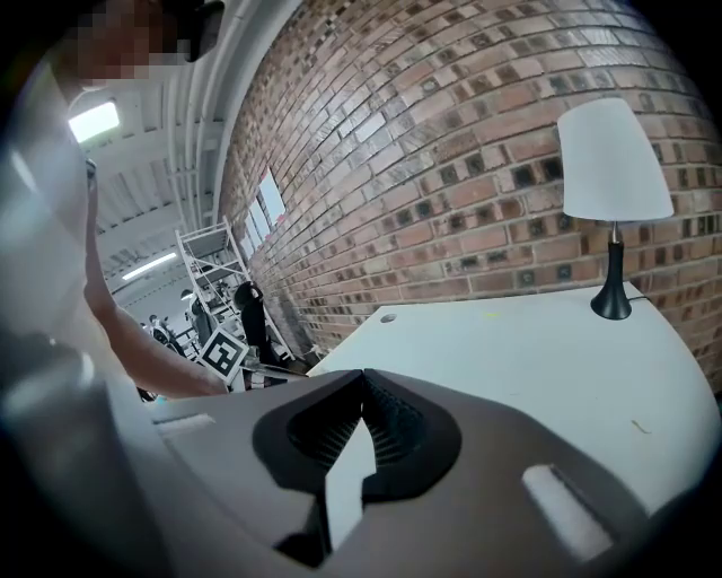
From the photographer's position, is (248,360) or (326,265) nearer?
(248,360)

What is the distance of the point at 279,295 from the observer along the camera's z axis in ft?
4.785

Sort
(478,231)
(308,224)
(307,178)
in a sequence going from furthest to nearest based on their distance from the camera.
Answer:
1. (308,224)
2. (307,178)
3. (478,231)

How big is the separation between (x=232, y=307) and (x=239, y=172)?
1527 mm

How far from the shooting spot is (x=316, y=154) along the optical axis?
570 mm

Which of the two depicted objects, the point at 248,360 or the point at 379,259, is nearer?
the point at 248,360

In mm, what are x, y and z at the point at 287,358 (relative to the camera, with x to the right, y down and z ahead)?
(-1011, 977, 2115)

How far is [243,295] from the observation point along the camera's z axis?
3.456 ft

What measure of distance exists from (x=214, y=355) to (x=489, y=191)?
2.073ft

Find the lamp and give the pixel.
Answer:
[615, 158]

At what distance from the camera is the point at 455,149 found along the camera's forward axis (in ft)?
1.033

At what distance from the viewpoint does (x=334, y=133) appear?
483 millimetres

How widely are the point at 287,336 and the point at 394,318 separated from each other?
1.767 metres

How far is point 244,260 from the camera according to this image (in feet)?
6.052

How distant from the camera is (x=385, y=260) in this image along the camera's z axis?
0.594 metres

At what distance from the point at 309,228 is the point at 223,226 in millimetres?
1817

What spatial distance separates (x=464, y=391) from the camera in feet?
0.722

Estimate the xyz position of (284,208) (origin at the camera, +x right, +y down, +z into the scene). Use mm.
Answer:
(-426, -441, 853)
